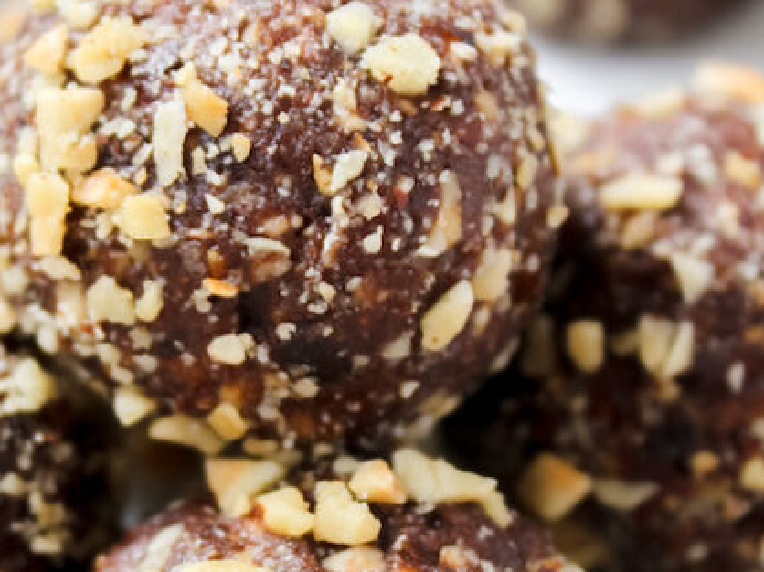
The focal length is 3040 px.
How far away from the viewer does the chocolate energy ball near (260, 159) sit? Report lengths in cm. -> Roughly 15.8 cm from the viewpoint.
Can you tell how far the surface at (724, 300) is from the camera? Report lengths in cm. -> Depth: 17.5 cm.
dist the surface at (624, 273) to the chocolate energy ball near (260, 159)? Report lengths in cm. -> About 3.0 cm.
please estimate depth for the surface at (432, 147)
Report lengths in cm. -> It's 15.9 cm away.
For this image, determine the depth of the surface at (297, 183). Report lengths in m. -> 0.158 m.
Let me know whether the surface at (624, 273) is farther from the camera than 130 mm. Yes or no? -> yes
